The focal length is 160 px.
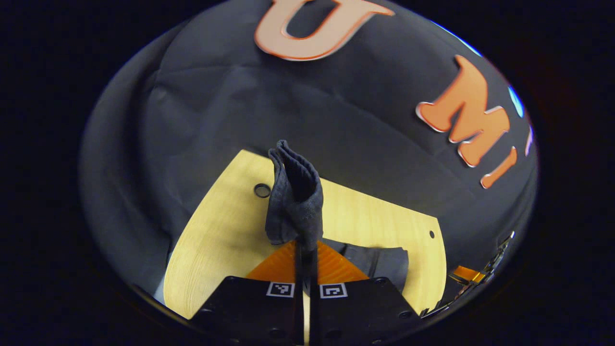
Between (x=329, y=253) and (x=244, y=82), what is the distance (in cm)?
46.8

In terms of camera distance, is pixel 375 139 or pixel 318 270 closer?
pixel 318 270

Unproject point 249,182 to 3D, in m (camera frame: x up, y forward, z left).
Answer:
(-0.025, 0.466, 0.186)

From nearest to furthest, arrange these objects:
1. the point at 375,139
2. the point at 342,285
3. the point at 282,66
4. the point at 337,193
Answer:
the point at 342,285 → the point at 282,66 → the point at 375,139 → the point at 337,193

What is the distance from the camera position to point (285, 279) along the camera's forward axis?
0.258ft

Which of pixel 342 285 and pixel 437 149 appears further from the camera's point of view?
pixel 437 149

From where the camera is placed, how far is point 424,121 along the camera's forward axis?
288 mm

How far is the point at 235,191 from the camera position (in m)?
0.43

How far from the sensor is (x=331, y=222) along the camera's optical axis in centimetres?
48.0

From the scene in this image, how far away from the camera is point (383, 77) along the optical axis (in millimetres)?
244

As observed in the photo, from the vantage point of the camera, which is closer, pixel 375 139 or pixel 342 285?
pixel 342 285

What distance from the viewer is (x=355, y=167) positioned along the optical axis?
0.51m

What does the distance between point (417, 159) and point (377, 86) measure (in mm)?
292

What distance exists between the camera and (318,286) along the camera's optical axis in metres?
0.07

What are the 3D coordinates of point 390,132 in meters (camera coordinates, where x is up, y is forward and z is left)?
(0.133, 0.360, -0.226)

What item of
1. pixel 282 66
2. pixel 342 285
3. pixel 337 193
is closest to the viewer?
pixel 342 285

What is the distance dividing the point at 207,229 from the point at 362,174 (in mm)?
531

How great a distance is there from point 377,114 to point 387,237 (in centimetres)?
50.2

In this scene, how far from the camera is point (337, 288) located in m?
0.07

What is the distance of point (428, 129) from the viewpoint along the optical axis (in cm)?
30.5

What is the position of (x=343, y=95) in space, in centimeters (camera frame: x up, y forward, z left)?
(21.6, 31.3, -8.6)

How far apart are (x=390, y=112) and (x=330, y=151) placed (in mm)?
226

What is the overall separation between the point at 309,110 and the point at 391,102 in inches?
8.24
